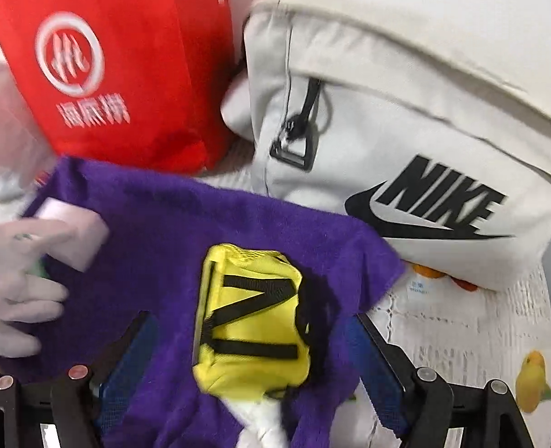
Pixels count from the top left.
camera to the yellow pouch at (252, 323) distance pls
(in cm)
16.2

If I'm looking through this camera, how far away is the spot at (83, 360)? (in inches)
6.3

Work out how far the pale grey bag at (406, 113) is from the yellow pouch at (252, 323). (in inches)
6.3

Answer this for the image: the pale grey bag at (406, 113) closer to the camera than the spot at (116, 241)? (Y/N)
Y.

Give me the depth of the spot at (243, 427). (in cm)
14.0

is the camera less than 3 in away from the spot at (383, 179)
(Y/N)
N.

